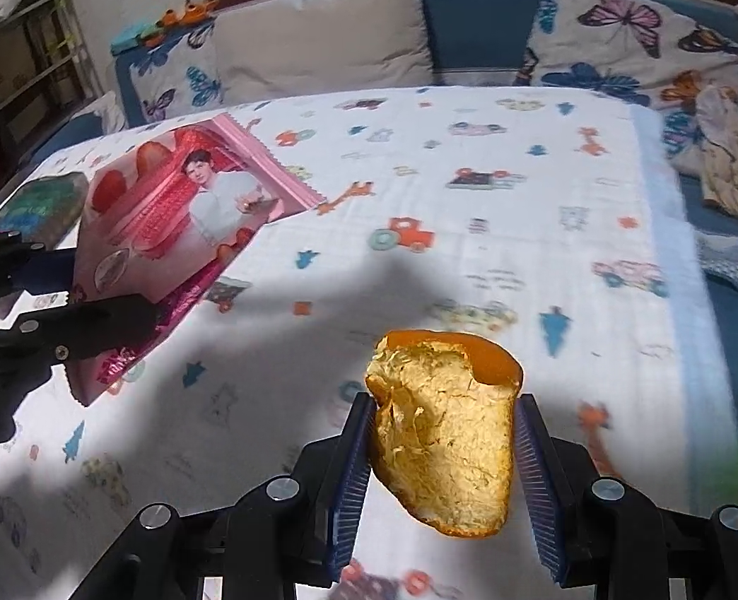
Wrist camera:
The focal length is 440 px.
Pixel (387, 131) is how far from the crumpled gold foil wrapper at (444, 441)?
around 354 mm
Would you say the bed at (512, 236) or the crumpled gold foil wrapper at (444, 441) is farther from the camera?
the bed
Depth to pixel (211, 1), please.
around 1292 mm
What depth does the camera see pixel (118, 78) at?
around 1343 mm
Can you estimate how far pixel (342, 451) is from the bed at (512, 236)?
around 218 mm
From the camera, how far is pixel (387, 131)?
around 403 mm
which is deeper pixel (228, 186) or pixel (734, 360)
pixel (734, 360)
Where along the depth axis is pixel (342, 451), counting from the camera?
around 95 mm
